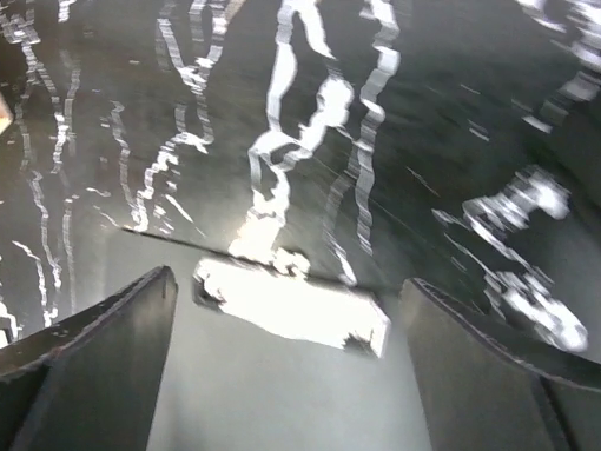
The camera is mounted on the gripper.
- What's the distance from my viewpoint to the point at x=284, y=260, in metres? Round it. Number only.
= 0.23
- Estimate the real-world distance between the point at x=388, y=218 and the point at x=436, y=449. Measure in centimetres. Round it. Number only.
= 11
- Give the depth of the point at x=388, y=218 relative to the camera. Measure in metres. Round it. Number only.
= 0.21
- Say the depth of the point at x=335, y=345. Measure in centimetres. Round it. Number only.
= 23
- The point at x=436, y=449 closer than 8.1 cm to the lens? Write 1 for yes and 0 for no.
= 0
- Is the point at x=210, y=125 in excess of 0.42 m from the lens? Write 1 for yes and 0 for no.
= 0
